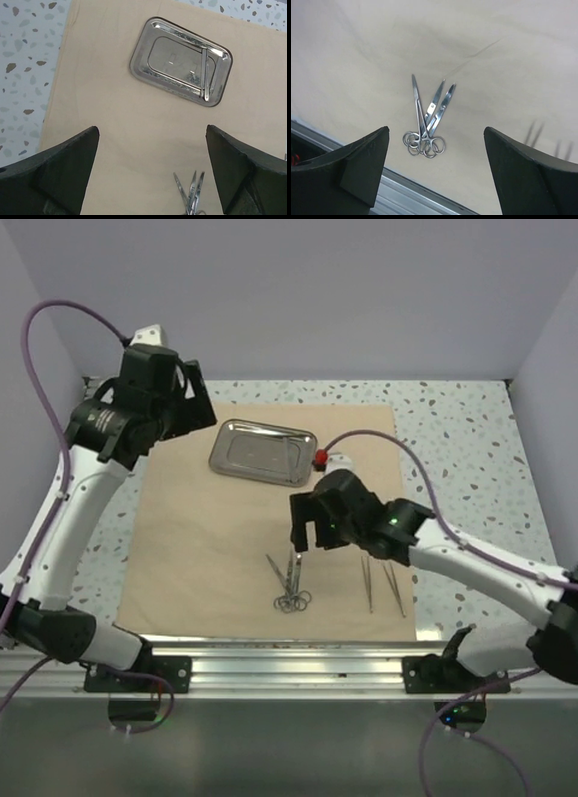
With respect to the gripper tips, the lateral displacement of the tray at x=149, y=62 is 22 mm to the left.
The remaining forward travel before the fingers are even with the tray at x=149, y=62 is 293 mm.
